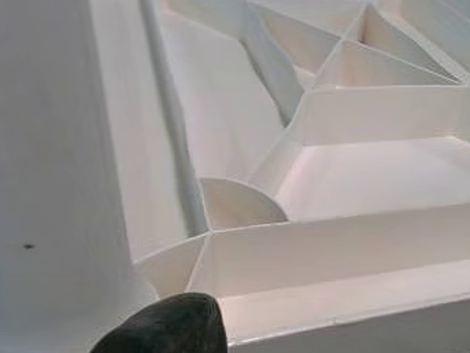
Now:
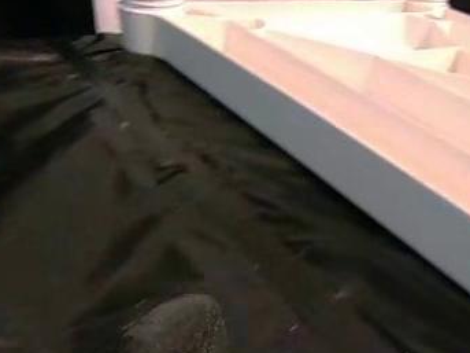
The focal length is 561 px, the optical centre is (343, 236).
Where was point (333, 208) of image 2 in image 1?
hidden
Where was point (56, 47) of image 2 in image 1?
out of view
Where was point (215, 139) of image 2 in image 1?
hidden
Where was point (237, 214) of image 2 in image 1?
out of view
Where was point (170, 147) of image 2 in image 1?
out of view
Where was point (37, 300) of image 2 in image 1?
out of view
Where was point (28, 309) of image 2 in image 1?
out of view
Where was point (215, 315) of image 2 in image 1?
on the gripper
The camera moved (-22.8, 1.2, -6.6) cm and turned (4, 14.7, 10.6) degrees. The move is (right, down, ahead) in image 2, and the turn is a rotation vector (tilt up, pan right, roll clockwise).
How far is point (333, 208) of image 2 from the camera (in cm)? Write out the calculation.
In image 1: hidden, so can't triangulate
Depth ≈ 31.6 cm
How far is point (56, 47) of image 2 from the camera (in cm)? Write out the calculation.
In image 1: out of view, so can't triangulate
Depth ≈ 49.2 cm
